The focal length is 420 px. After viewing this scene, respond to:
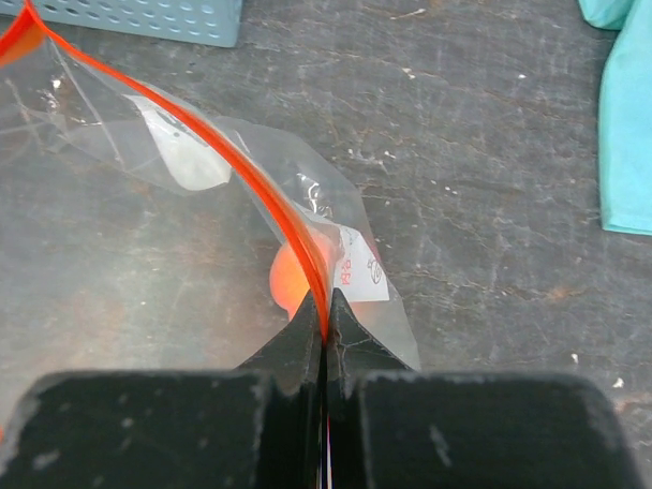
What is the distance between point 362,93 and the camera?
1.180ft

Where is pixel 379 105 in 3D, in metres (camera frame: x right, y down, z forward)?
(0.046, -0.120, 0.360)

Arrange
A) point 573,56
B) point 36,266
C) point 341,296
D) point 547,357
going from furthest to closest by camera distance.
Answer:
point 573,56
point 547,357
point 36,266
point 341,296

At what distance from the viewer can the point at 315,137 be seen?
35.0cm

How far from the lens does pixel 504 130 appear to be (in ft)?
1.225

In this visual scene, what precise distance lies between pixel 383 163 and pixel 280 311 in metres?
0.150

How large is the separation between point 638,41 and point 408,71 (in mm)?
212

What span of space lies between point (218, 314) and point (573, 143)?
35.0 cm

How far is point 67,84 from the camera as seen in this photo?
320 mm

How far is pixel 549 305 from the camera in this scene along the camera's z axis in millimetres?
362

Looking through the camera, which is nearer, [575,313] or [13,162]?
[13,162]

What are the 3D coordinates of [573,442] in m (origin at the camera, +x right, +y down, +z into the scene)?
(0.018, 0.015, 0.031)

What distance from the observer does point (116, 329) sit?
315 millimetres

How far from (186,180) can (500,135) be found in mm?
274

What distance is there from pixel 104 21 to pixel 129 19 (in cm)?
2.3

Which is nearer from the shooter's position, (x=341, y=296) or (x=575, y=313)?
(x=341, y=296)

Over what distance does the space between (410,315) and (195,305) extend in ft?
0.564

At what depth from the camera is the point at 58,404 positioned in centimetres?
3.3

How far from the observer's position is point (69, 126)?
321 millimetres

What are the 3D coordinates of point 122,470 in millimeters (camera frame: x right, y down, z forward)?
(-15, 16, 30)

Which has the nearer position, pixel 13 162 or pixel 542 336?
pixel 13 162

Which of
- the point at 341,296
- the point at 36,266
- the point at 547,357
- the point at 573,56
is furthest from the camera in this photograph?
the point at 573,56

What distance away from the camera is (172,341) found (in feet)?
1.046
